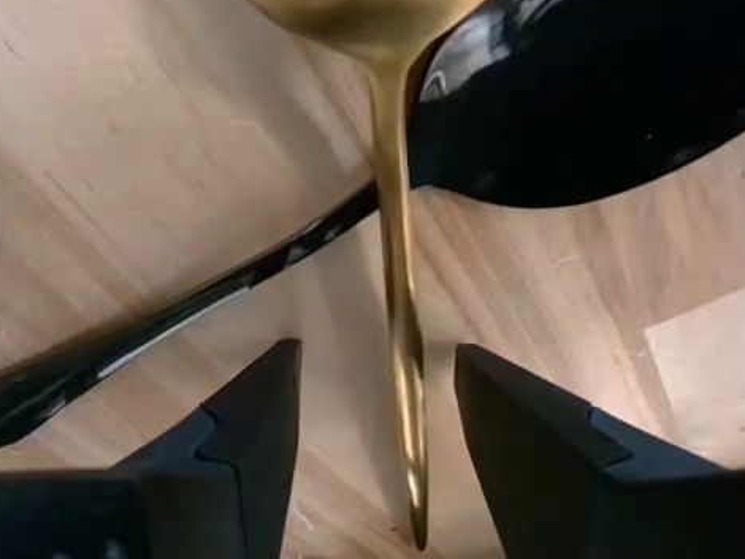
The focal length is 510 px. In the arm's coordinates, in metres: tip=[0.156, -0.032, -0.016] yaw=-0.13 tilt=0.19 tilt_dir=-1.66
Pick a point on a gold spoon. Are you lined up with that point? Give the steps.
Gold spoon: at (379, 26)
Where the gripper would land: (389, 361)
Offset right in the picture ≈ -0.005 m
Offset up in the picture ≈ 0.065 m
Picture right, in the arm's axes = (cos(yaw), sin(yaw)) = (cos(-0.13), sin(-0.13)) = (0.992, -0.130)
Picture up, in the arm's axes = (-sin(yaw), cos(yaw)) = (0.130, 0.992)
Move = offset right * picture right + offset up * picture up = -0.005 * (0.992, -0.130) + 0.065 * (0.130, 0.992) = (0.003, 0.065) m
Target = tip + move = (0.156, -0.032) + (0.003, 0.065) = (0.159, 0.033) m
Distance to move = sqrt(0.003^2 + 0.065^2) = 0.065 m
Lined up (within 0.02 m)? 0.065 >= 0.02, so no
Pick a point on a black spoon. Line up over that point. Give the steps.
Black spoon: at (625, 78)
Where the gripper would land: (389, 361)
Offset right in the picture ≈ 0.032 m
Offset up in the picture ≈ 0.058 m
Picture right, in the arm's axes = (cos(yaw), sin(yaw)) = (cos(-0.13), sin(-0.13)) = (0.992, -0.130)
Picture up, in the arm's axes = (-sin(yaw), cos(yaw)) = (0.130, 0.992)
Move = offset right * picture right + offset up * picture up = 0.032 * (0.992, -0.130) + 0.058 * (0.130, 0.992) = (0.039, 0.053) m
Target = tip + move = (0.156, -0.032) + (0.039, 0.053) = (0.195, 0.021) m
Distance to move = sqrt(0.039^2 + 0.053^2) = 0.066 m
Lined up to begin with (within 0.02 m)? 0.066 >= 0.02, so no
